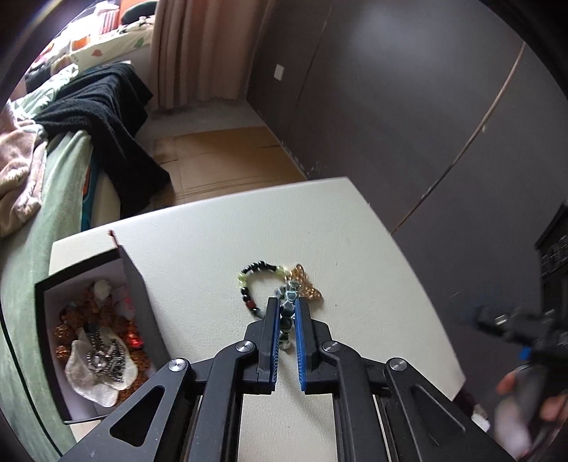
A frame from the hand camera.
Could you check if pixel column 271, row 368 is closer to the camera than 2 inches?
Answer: No
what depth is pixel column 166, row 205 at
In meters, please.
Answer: 0.731 meters
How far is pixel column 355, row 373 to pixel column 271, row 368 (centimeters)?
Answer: 3.1 centimeters
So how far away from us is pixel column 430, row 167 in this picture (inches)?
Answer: 18.3 inches
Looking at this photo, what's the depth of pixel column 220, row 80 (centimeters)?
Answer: 107.1 centimeters
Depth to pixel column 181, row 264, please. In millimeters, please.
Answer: 192 millimeters
